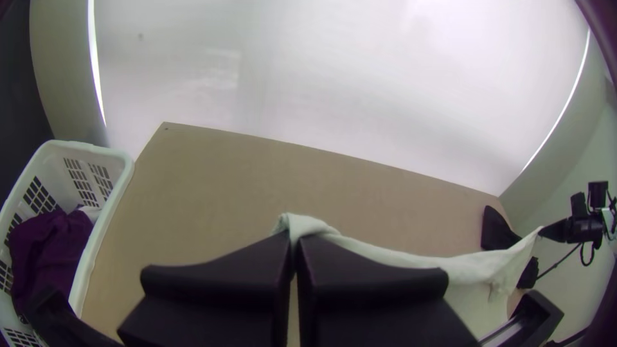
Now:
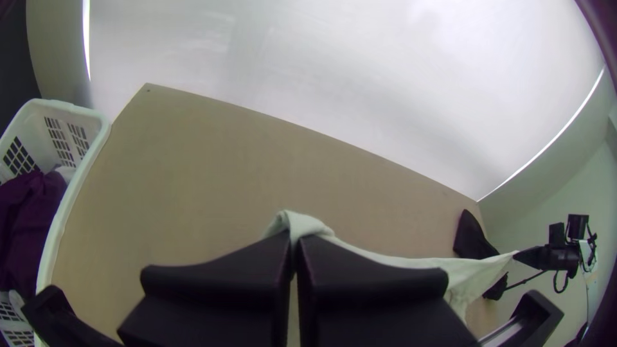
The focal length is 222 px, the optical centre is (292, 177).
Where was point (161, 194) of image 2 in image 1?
[190, 224]
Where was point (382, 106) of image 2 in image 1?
[392, 118]
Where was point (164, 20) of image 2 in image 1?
[172, 60]
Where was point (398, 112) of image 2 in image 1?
[408, 121]
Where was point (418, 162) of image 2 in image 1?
[434, 168]
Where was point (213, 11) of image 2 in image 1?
[217, 47]
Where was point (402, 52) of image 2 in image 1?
[401, 62]
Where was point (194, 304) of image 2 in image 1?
on the gripper
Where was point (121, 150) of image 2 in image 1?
[145, 185]
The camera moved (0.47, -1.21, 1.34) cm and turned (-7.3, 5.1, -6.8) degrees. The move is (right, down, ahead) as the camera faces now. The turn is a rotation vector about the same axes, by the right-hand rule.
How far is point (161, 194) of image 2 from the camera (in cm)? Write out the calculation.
In image 1: (190, 224)
Lens distortion: too large to triangulate
Depth by eye ≈ 29.3 cm
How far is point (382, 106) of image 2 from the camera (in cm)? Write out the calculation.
In image 1: (392, 118)
Lens distortion: too large to triangulate
Depth by eye ≈ 56.1 cm
